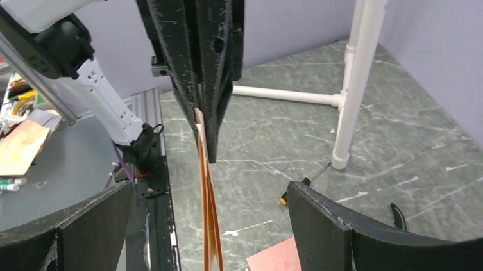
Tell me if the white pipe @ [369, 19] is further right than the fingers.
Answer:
Yep
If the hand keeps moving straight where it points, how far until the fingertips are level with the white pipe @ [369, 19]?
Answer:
27.2cm
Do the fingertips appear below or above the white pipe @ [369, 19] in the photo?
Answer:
Below
